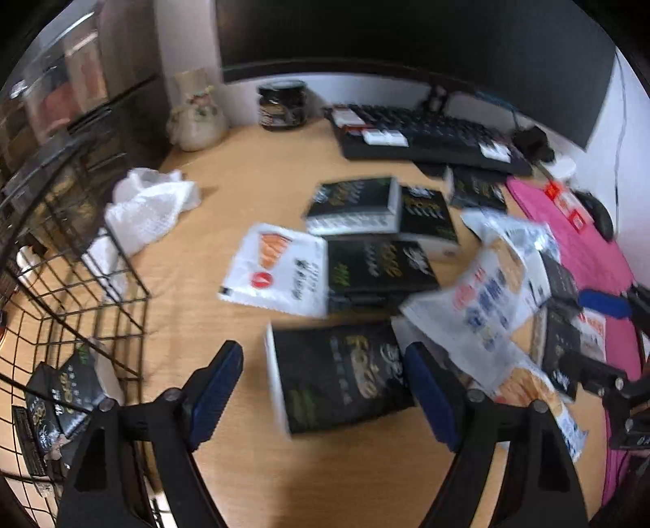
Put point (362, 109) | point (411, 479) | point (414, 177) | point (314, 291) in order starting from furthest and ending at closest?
point (362, 109), point (414, 177), point (314, 291), point (411, 479)

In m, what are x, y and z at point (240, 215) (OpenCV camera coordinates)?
(-0.066, -0.050, 0.191)

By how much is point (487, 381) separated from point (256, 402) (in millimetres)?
118

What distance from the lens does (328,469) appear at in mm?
95

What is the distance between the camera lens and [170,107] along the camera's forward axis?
0.247 metres

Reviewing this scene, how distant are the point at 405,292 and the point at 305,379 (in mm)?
65

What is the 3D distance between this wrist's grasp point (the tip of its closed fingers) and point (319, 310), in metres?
0.018

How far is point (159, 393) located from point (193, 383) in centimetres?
6.7

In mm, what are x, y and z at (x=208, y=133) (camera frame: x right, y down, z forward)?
(-141, -179, 251)

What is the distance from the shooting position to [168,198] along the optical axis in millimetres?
180

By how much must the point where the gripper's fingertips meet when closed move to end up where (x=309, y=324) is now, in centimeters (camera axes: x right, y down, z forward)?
(-0.6, -0.8, 0.8)

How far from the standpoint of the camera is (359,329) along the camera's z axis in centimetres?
11.4

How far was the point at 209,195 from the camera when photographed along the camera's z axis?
0.680 feet

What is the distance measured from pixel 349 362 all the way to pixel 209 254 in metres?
0.125

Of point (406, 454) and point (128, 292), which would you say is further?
point (128, 292)

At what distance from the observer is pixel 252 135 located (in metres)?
0.281

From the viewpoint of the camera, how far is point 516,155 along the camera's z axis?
0.836ft

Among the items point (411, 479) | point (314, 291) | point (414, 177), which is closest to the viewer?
point (411, 479)

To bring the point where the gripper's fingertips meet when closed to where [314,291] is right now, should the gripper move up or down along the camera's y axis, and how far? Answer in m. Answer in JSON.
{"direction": "up", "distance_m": 0.026}

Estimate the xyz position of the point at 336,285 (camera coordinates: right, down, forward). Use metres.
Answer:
(0.008, 0.004, 0.124)

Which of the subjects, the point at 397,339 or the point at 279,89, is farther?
the point at 279,89

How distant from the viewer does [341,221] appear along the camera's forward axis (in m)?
0.158

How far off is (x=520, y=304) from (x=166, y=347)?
24.0 cm

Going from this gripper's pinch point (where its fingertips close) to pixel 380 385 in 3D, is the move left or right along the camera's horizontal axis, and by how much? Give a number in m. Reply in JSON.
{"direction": "right", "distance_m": 0.026}

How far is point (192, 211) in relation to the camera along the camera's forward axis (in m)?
0.195

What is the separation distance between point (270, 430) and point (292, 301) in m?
0.072

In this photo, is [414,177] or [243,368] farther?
[414,177]
